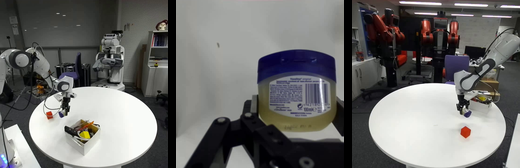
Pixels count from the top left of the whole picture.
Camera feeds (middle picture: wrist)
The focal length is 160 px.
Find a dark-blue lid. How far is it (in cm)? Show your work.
Location: (296, 64)
Opposite edges: (257, 67), (335, 65)
Size in pixels = √((335 − 257)² + (67 − 65)²) = 78 px
Physical size ≈ 6.9 cm
Distance from the camera = focal length × physical size / size in pixels = 160 × 6.9 / 78 = 14.2 cm
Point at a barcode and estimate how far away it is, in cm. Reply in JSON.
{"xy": [316, 93], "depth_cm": 13.0}
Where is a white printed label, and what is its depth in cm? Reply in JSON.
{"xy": [286, 95], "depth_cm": 13.1}
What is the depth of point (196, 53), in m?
0.238
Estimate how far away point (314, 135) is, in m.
0.243
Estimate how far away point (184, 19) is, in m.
0.233
